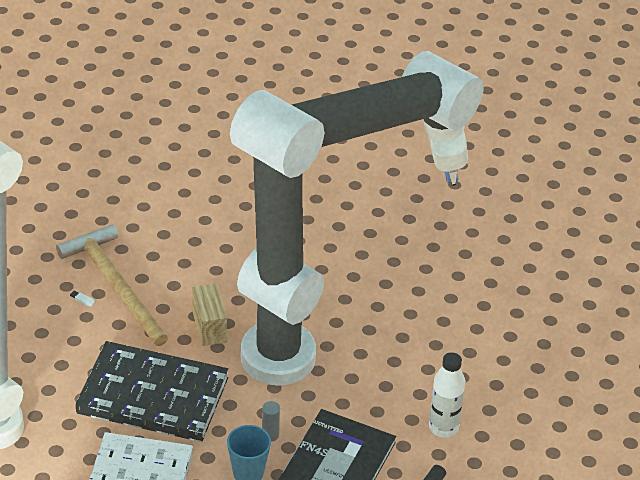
The camera sees the hammer @ (113, 276) at a depth of 3.30 m.
The camera sees pixel (397, 94) at a depth of 2.99 m.
The camera's distance to the book @ (152, 391) comes out to 3.11 m.
The estimated depth of the block @ (209, 314) from the camera is 3.19 m.
The camera is separated from the cup @ (248, 451) by 3.03 m.
The depth of pixel (321, 116) is 2.86 m.
Pixel (71, 232) appears at a camera distance of 3.41 m.
The segment joining the block @ (209, 314) and the hammer @ (113, 276) has a length of 0.21 m.
